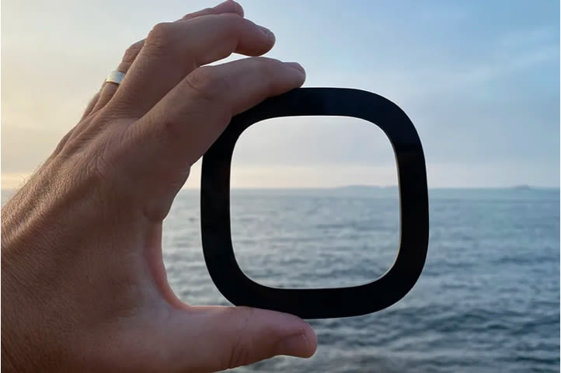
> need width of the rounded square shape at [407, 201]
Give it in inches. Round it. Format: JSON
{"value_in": 4}
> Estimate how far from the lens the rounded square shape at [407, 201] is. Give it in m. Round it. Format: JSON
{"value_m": 0.35}
